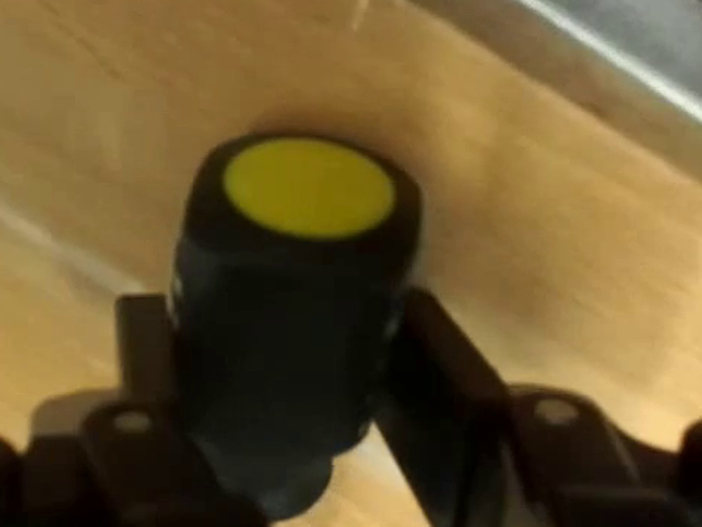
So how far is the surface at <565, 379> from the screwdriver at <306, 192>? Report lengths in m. 0.057 m.
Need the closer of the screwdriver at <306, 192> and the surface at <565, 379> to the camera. The screwdriver at <306, 192>.
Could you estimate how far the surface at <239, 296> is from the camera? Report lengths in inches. 5.4 in.
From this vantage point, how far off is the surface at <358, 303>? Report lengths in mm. 140 mm.
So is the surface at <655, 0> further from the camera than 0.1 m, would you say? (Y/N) Y.
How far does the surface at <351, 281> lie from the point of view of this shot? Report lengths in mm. 138 mm.
